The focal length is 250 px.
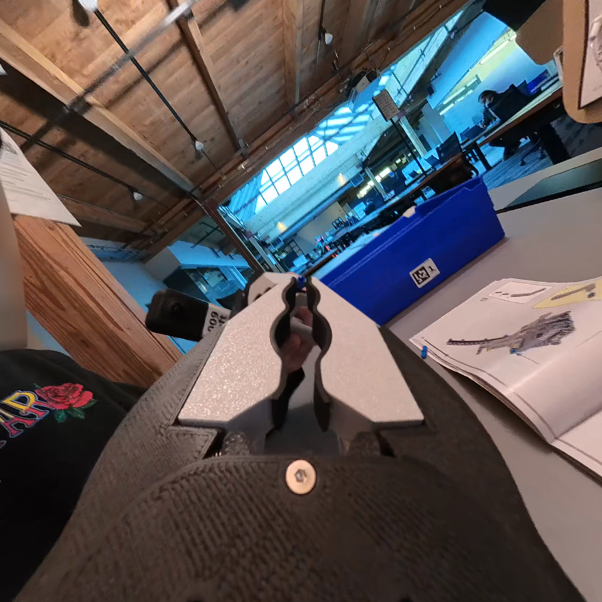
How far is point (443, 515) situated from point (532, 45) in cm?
226.5

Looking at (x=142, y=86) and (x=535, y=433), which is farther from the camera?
(x=142, y=86)

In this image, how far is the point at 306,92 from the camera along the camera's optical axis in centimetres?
444.7

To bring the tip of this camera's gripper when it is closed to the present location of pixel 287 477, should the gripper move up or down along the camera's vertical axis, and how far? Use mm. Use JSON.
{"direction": "down", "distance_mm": 50}

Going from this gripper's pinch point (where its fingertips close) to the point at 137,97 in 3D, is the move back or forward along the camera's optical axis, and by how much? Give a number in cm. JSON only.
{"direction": "forward", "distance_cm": 264.8}

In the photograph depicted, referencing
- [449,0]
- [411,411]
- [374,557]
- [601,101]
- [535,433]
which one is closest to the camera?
[374,557]

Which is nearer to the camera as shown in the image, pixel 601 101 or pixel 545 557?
pixel 545 557

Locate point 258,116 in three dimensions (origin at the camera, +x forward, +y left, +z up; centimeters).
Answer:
(433.1, 73.4, 316.4)

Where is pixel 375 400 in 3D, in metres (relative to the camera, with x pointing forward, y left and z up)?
(0.069, -0.020, -0.027)

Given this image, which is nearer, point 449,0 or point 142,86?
point 142,86

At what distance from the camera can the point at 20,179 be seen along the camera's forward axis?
80.3cm

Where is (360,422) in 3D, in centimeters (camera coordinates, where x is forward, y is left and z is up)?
(6.5, -1.5, -3.2)

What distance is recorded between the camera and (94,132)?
277.5cm

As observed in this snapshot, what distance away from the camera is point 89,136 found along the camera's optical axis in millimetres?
2784

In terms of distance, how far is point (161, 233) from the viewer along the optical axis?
4.828 meters

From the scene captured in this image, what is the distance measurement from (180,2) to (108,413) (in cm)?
340.8

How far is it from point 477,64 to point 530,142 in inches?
81.56

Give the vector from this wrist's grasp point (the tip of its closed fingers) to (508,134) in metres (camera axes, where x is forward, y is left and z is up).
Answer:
(1.664, -1.489, 1.182)

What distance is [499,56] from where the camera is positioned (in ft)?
14.548

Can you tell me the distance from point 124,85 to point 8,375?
11.838ft

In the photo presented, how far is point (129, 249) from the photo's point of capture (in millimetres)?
4536

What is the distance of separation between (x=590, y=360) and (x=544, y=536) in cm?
9.2

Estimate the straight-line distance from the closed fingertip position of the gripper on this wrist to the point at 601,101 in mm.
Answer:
394

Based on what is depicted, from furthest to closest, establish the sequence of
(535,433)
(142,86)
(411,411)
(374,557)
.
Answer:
(142,86), (535,433), (411,411), (374,557)

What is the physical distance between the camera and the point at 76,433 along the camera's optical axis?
0.890 feet

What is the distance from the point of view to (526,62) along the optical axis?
4191mm
